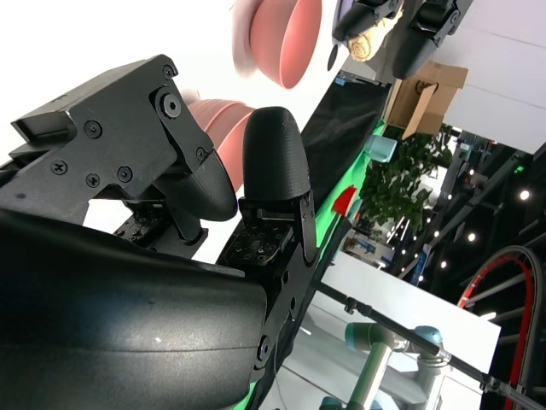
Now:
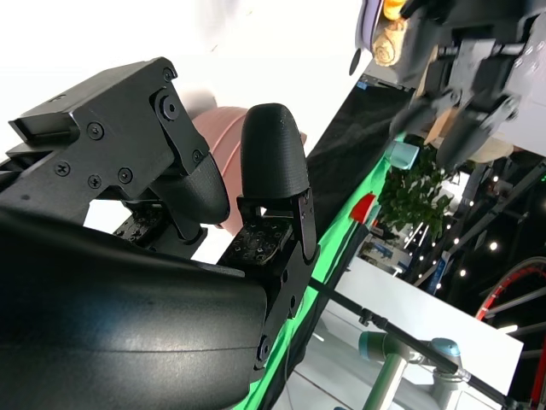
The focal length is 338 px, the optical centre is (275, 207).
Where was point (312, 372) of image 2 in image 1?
[300, 366]
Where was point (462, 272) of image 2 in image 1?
[443, 264]
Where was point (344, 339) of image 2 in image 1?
[330, 332]
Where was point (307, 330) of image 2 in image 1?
[294, 323]
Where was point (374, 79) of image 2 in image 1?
[351, 76]
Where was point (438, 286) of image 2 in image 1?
[421, 278]
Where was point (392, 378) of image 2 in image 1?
[378, 366]
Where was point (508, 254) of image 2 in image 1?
[486, 245]
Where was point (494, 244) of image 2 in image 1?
[472, 236]
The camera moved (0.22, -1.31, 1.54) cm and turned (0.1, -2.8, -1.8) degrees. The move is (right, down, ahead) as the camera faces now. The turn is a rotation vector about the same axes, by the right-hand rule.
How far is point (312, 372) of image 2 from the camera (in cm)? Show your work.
Match in image 1: (300, 366)
Lens distortion: small
Corrected for the turn = (300, 366) rotated by (-0.1, 2.8, 1.8) degrees = (312, 368)
Parallax in y = 368 - 372 = -4 px, too small to triangulate
Depth: about 164.9 cm
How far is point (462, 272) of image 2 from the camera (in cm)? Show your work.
Match in image 1: (443, 264)
Lens distortion: small
Corrected for the turn = (443, 264) rotated by (-0.1, 2.8, 1.8) degrees = (462, 272)
Parallax in x = 462 - 462 = 0 px, too small to triangulate
Depth: about 467.3 cm
